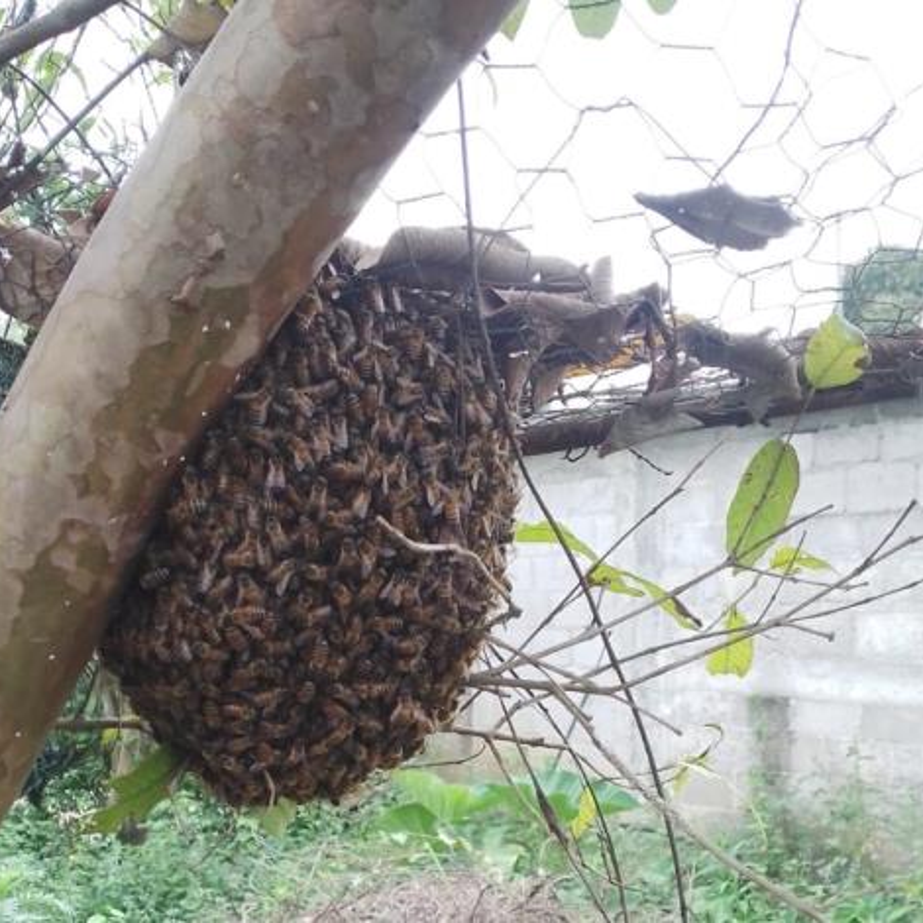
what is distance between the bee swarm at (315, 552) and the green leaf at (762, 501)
0.307 m.
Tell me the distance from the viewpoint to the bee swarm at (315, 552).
0.786 m.
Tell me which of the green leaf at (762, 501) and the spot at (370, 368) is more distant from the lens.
The green leaf at (762, 501).
